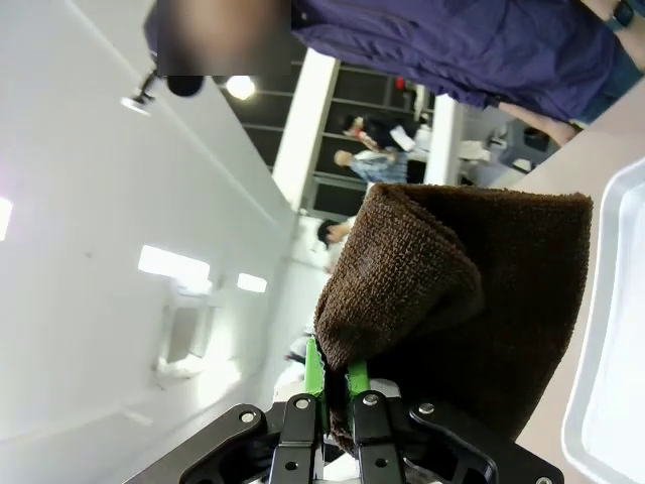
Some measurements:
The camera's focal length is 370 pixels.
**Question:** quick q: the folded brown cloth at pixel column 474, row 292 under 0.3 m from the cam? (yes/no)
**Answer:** Yes.

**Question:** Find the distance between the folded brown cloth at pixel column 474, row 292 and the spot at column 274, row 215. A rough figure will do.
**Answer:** 5.2 m.

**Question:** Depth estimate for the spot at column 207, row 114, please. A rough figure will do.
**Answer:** 2.8 m.

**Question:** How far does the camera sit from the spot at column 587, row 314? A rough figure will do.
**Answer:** 0.4 m.

